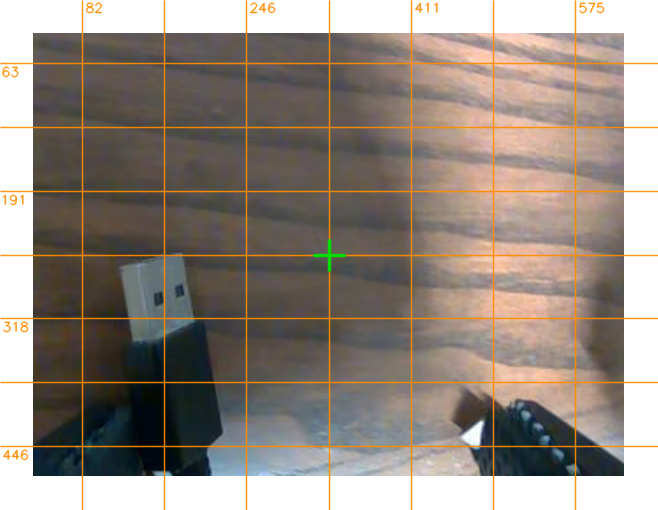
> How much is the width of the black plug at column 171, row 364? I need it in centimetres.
About 1.3 centimetres
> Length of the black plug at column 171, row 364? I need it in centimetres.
About 3.4 centimetres
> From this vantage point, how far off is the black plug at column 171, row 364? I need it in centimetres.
About 9.1 centimetres
